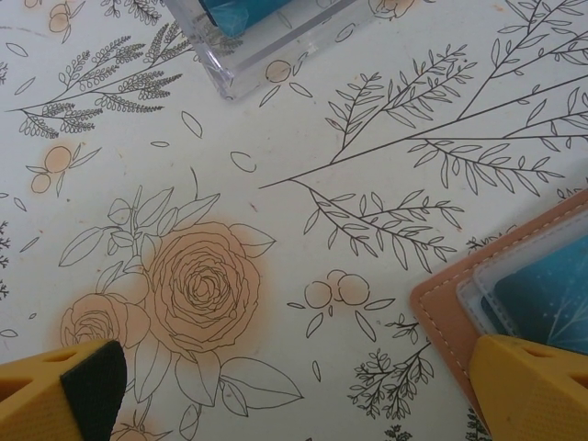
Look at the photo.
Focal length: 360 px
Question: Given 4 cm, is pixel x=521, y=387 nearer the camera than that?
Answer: no

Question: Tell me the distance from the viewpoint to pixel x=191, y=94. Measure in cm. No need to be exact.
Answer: 13 cm from the camera.

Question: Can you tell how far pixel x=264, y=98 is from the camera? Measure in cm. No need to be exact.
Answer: 12 cm.

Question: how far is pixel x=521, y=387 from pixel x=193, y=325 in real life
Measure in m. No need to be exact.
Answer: About 0.09 m apart.

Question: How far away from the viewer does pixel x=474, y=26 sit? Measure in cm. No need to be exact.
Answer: It's 11 cm away.

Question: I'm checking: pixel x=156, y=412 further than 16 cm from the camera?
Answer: no

